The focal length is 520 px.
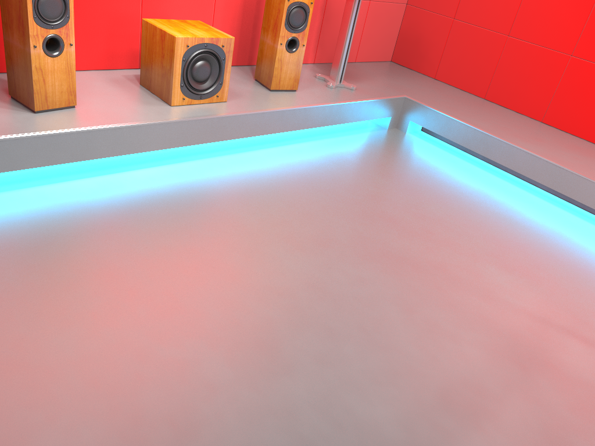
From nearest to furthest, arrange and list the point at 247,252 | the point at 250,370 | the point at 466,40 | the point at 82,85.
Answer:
the point at 250,370 < the point at 247,252 < the point at 82,85 < the point at 466,40

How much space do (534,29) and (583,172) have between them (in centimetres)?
132

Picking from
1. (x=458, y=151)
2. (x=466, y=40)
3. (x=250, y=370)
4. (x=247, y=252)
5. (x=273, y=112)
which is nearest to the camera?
(x=250, y=370)

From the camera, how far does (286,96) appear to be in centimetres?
325

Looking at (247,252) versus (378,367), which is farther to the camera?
(247,252)

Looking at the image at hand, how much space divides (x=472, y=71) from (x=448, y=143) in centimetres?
80

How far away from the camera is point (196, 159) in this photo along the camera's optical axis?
281 cm

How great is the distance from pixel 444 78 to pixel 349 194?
2167 mm

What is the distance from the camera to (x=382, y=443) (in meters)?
1.46

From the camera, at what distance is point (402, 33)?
461 cm

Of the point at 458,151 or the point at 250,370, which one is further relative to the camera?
the point at 458,151

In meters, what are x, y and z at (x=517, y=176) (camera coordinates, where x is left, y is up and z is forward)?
(-1.50, 0.31, 3.51)

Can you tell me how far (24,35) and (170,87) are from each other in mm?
712

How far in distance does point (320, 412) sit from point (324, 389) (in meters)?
0.09

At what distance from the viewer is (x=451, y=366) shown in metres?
1.79

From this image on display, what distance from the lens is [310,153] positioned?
319cm

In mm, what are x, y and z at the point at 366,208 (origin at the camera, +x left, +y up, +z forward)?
(-360, 78, 2696)

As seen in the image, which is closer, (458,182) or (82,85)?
(82,85)

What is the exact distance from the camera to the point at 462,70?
4.27 m

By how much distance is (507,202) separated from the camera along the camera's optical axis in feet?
10.2

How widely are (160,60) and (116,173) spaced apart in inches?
25.9

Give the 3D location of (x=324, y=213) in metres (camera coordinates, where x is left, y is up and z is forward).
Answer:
(-0.13, 0.04, 2.56)

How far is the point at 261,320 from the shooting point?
71.2 inches
